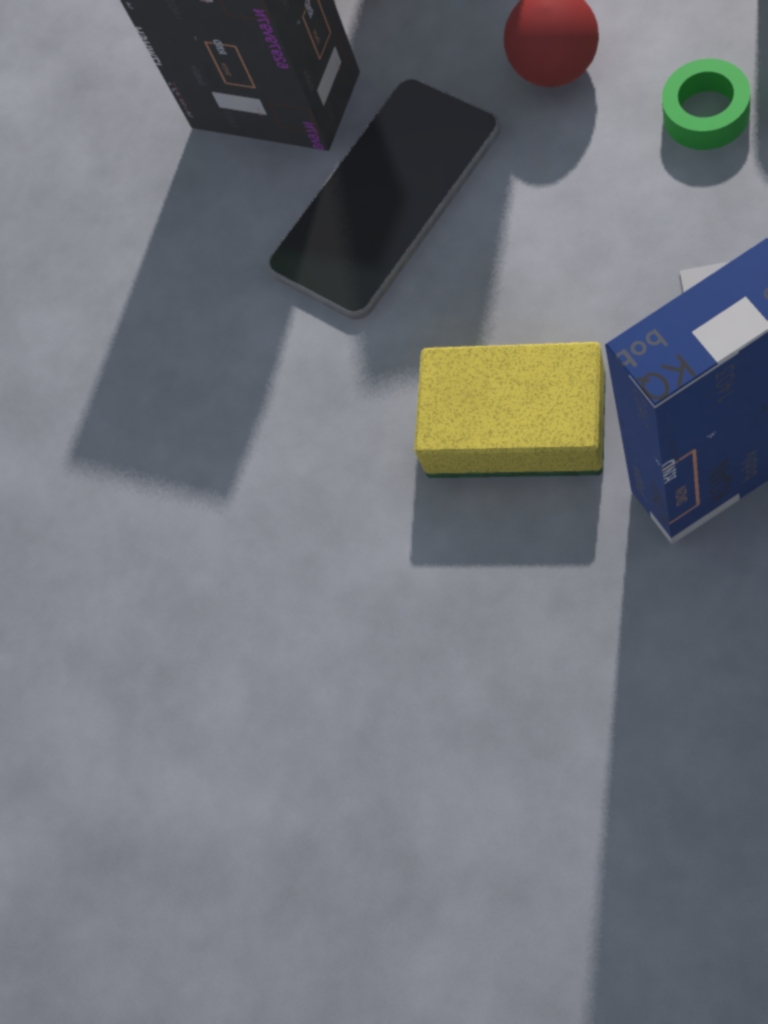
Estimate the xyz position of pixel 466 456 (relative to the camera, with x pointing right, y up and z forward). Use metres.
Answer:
(0.044, 0.030, 0.812)

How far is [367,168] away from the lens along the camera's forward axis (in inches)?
36.28

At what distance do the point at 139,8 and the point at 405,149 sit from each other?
17.6 cm

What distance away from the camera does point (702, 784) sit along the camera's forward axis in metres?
0.753

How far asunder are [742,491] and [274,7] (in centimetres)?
36.5

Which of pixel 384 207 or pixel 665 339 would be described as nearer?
pixel 665 339

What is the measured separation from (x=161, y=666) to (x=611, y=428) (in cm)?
28.2

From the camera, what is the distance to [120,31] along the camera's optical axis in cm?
101.5

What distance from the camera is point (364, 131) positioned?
3.058 ft

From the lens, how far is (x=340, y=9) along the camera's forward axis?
38.64 inches

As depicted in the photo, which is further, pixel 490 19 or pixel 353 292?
pixel 490 19

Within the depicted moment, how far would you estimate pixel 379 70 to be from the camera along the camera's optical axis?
3.139ft

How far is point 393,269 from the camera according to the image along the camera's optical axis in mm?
892

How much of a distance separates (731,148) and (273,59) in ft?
0.887

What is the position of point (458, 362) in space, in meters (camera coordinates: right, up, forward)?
(0.041, 0.082, 0.828)

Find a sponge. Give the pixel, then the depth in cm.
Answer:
[511,411], 81.0 cm

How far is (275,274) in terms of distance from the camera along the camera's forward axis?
909 millimetres

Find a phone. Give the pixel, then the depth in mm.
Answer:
(384, 198), 911 mm

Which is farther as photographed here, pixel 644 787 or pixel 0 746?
pixel 0 746
